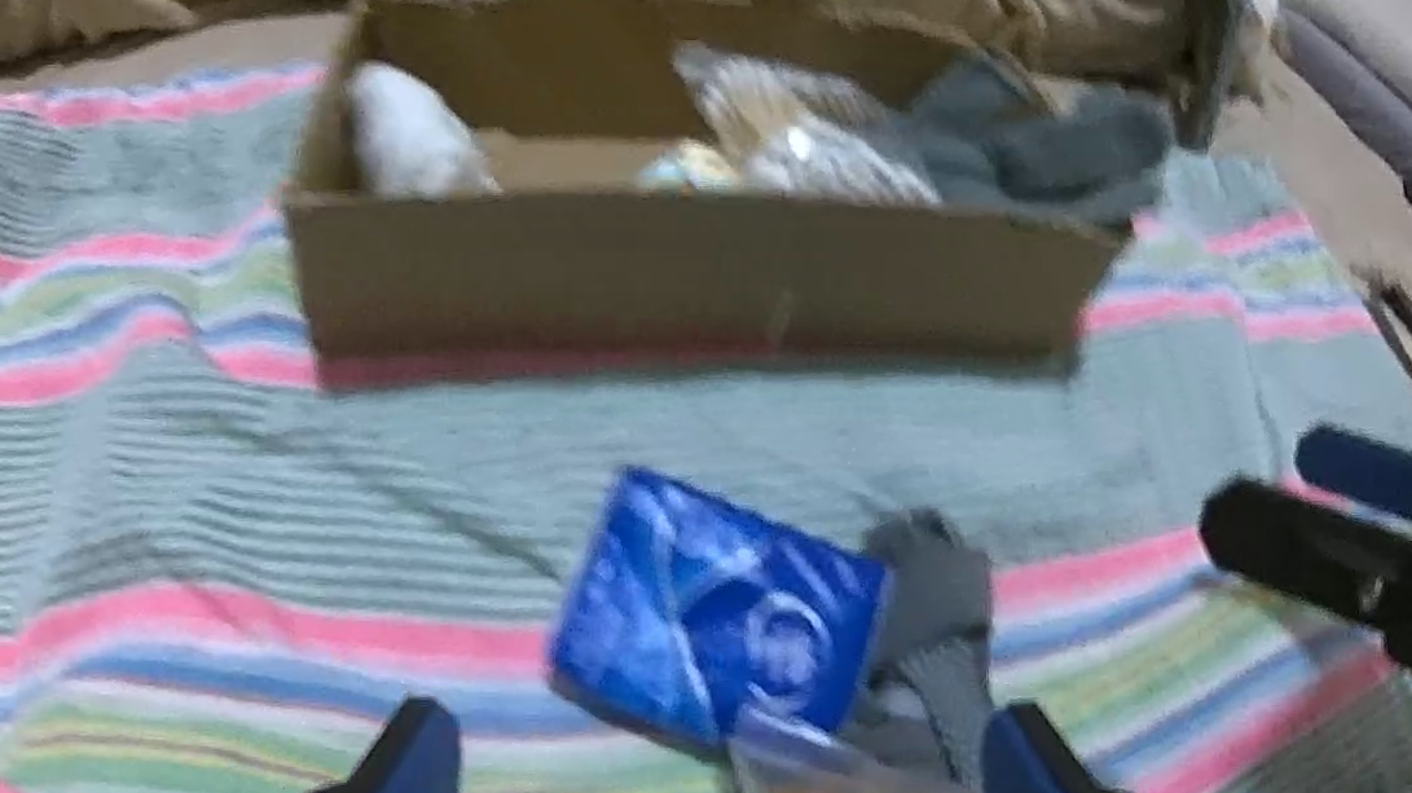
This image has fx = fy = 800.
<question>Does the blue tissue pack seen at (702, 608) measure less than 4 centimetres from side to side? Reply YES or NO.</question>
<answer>NO.</answer>
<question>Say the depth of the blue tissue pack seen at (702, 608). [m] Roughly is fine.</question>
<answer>About 0.19 metres.</answer>
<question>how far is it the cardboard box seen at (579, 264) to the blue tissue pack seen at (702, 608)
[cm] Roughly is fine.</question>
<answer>It comes to 10 centimetres.</answer>
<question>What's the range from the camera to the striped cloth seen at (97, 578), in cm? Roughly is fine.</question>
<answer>It's roughly 16 centimetres from the lens.</answer>
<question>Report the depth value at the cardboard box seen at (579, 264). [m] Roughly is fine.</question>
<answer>Maybe 0.20 metres.</answer>
